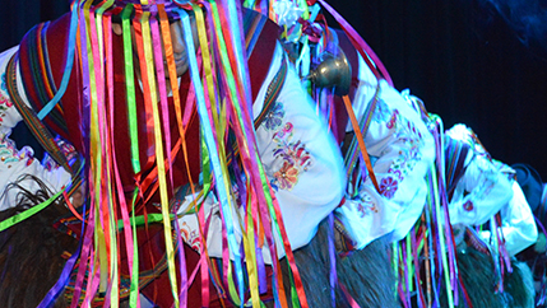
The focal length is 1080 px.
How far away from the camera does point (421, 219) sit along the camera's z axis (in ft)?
9.50

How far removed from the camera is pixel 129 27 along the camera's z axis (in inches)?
65.5

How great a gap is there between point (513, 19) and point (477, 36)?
8.1 inches

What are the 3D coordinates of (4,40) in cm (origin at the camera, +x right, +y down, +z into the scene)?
(-103, -44, 410)

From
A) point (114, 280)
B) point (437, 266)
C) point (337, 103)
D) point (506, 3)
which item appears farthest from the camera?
point (506, 3)

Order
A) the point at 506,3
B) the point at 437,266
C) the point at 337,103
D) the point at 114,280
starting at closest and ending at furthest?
the point at 114,280 < the point at 337,103 < the point at 437,266 < the point at 506,3

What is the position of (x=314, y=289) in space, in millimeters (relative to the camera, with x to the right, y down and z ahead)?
(65, 219, 1741)

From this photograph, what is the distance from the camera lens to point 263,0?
2236 mm

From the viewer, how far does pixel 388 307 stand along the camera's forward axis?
2.00m

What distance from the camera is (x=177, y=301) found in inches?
66.1

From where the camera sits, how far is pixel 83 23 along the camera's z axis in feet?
5.46

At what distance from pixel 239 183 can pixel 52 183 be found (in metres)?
0.38

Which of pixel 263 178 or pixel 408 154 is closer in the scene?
pixel 263 178

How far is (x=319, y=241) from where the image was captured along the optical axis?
1821mm

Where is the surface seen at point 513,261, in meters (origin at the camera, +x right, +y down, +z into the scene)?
(0.86, 0.39, 3.95)

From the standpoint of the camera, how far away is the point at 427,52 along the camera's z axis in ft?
19.4

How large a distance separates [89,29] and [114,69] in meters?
0.07

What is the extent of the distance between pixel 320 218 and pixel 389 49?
13.3 ft

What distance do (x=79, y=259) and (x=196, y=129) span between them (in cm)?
28

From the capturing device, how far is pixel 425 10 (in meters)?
5.90

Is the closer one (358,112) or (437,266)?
(358,112)

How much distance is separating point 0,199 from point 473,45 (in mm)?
4473

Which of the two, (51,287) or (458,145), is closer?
(51,287)
